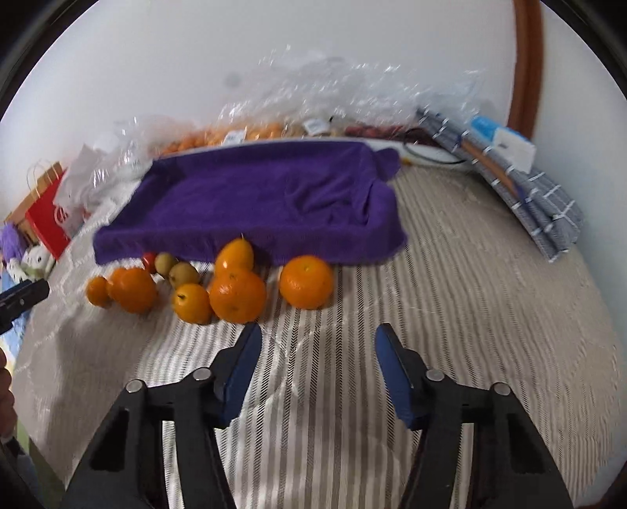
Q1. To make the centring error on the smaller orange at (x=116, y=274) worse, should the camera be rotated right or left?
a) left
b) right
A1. b

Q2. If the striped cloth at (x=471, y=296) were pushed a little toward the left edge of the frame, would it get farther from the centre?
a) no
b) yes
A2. a

